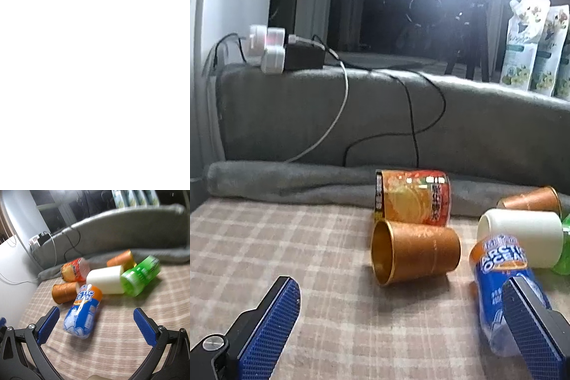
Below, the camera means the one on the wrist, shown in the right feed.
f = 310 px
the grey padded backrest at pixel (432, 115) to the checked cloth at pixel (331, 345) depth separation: 21 cm.
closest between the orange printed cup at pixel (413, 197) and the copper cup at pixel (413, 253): The copper cup.
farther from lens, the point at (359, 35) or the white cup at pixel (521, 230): The point at (359, 35).
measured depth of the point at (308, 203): 47 cm.
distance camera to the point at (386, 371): 22 cm.
